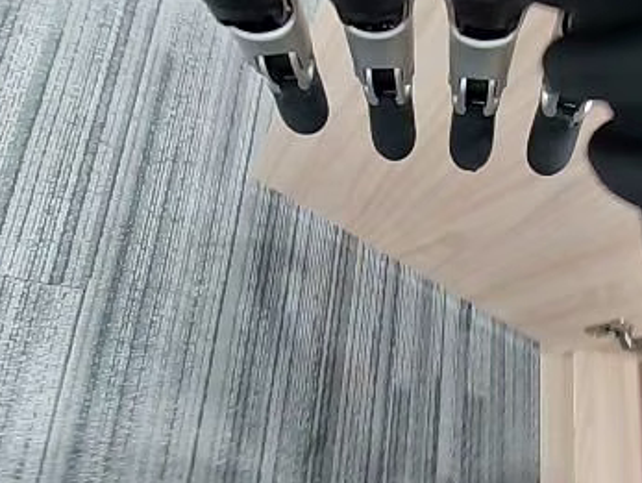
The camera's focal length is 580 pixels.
In this picture, how far from the camera is point (49, 228) in millimetres? A rough figure will do. Write numbers in words. Answer: five hundred eighty-nine millimetres
Using depth, how far is point (119, 328) from point (226, 132) in millimetres? A rough figure will do. Write numbers in words. Answer: two hundred thirty-nine millimetres
Please tell me the depth of point (2, 215) as seen from the camera. Use millimetres. A rough figure will do. Write numbers in words. Answer: five hundred eighty-two millimetres
